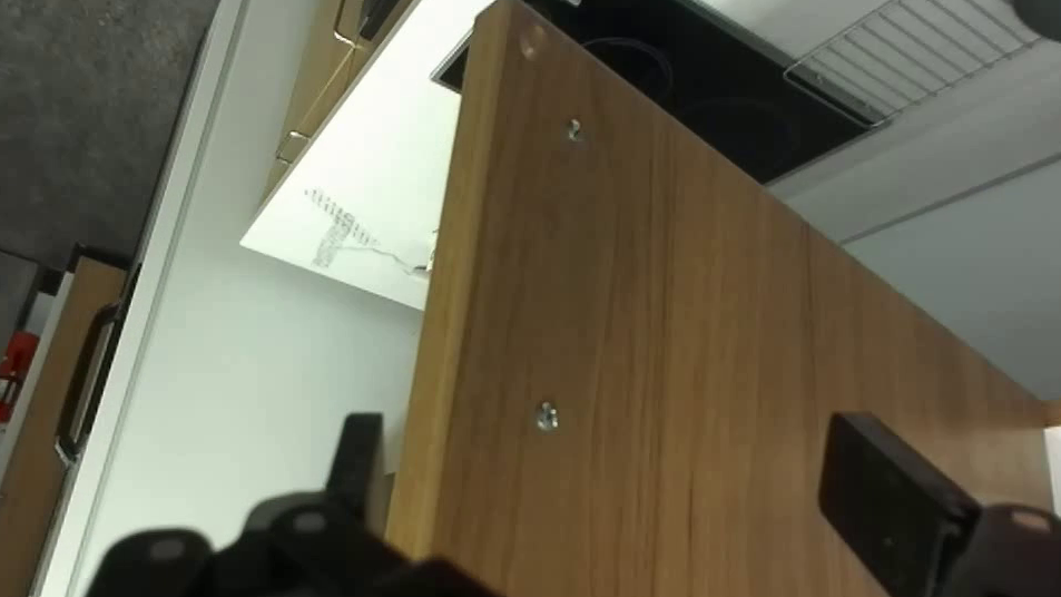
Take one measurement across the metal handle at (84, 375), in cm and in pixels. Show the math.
Physical size ≈ 36.6 cm
Endpoints: (61, 461), (103, 307)
Size in the image = √((103 − 61)² + (461 − 307)²) = 160 px
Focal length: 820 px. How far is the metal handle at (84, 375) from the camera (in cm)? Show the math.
Distance = focal length × physical size / size in the image = 820 × 36.6 / 160 = 187.6 cm
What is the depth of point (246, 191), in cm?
183.0
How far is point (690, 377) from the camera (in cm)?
29.3
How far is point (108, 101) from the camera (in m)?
2.99
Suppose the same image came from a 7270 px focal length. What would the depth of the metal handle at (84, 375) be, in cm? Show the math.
Distance = focal length × physical size / size in the image = 7270 × 36.6 / 160 = 1663.0 cm
